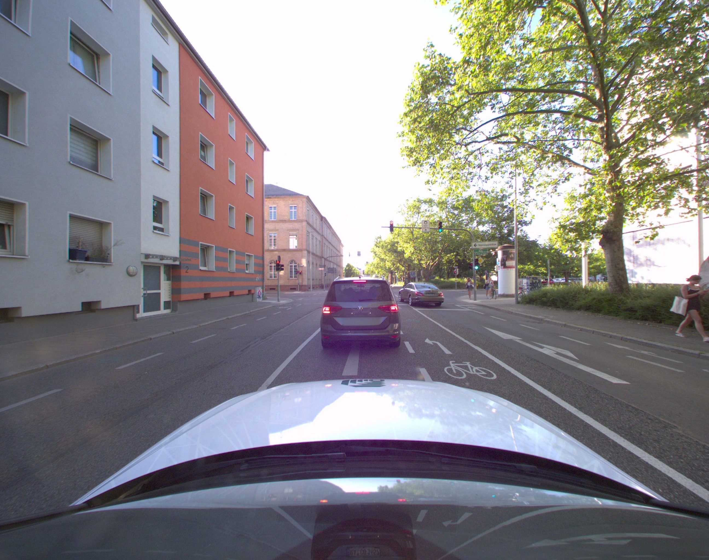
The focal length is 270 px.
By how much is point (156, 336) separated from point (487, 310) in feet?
45.7

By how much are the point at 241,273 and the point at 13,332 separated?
1124cm

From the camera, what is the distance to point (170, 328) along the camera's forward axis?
8684mm

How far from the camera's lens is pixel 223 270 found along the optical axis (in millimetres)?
15380

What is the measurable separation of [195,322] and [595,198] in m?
15.6

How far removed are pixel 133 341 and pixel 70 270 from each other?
2.98 m

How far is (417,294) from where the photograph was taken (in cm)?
1501

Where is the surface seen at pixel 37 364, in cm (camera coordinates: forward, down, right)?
(504, 162, -613)

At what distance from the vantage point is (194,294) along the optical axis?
42.0 ft

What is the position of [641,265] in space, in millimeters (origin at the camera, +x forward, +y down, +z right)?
(21433, -1015, 22741)

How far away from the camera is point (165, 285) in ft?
38.2

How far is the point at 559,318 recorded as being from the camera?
10.2m

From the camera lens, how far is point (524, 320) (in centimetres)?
1060

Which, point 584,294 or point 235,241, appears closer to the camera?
point 584,294

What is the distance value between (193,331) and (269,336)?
115 inches

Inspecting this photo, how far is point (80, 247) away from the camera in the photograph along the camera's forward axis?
791 centimetres

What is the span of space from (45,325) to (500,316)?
50.1 feet

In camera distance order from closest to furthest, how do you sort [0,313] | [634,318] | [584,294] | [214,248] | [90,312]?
[0,313], [90,312], [634,318], [584,294], [214,248]

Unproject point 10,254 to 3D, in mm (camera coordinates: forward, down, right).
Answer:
(6502, -573, -8548)

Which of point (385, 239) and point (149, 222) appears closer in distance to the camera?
point (149, 222)

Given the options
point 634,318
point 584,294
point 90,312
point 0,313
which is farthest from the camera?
point 584,294

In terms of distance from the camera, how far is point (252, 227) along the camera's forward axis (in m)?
19.5

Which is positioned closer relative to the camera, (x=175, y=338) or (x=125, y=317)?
(x=175, y=338)
